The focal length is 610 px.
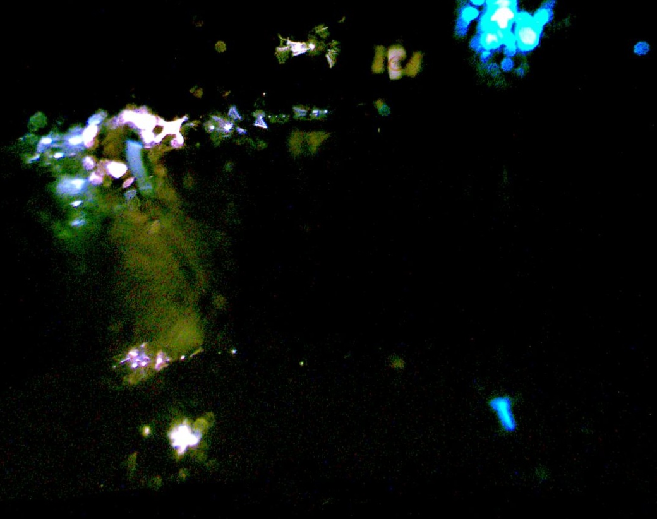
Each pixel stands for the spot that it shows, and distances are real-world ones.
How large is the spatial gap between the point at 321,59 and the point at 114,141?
4241 centimetres

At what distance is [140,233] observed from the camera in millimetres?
8323

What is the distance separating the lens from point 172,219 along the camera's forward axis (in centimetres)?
932

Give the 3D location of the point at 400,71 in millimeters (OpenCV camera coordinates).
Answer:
(2689, -6741, 21936)

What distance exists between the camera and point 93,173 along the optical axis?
56.2 ft

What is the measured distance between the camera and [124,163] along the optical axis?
1855cm

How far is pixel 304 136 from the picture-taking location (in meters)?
67.8

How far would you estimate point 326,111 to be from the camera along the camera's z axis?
221 ft

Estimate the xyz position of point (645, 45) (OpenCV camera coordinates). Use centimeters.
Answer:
(293, -191, 544)

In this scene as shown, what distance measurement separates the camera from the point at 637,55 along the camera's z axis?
18.5 feet

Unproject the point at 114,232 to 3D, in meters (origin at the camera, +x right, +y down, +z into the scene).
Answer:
(-2.87, -0.34, 8.31)

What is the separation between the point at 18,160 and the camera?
16811 mm

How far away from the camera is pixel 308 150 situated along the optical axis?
223ft
